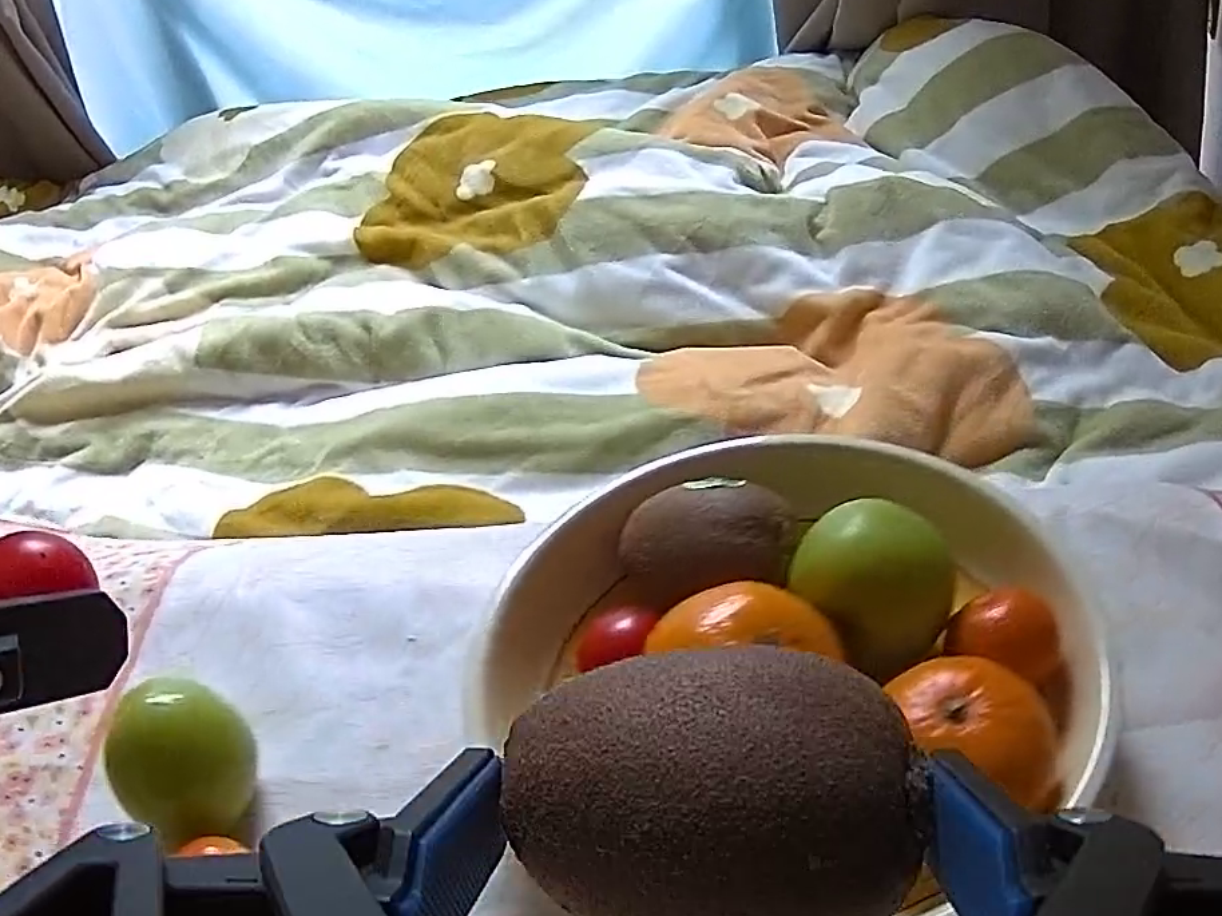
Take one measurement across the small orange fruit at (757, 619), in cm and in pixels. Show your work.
Real size: about 4.8 cm
Endpoints: (662, 616), (829, 622)
Size in the image = sqrt((829 - 662)^2 + (622 - 616)^2) = 167 px
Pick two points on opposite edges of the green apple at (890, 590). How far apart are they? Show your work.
Real size: about 5.2 cm
Endpoints: (825, 515), (934, 641)
Size in the image = sqrt((934 - 825)^2 + (641 - 515)^2) = 167 px
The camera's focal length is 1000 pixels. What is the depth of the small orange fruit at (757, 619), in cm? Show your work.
Depth = focal length * real size / size in the image = 1000 * 4.8 / 167 = 28.7 cm
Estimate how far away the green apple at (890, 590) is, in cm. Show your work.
Depth = focal length * real size / size in the image = 1000 * 5.2 / 167 = 31.1 cm
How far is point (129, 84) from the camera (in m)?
1.357
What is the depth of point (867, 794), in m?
0.121
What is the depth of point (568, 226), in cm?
85.2
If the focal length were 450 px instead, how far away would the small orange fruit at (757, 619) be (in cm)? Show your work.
Depth = focal length * real size / size in the image = 450 * 4.8 / 167 = 12.9 cm
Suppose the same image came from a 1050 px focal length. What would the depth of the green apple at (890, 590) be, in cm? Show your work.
Depth = focal length * real size / size in the image = 1050 * 5.2 / 167 = 32.7 cm
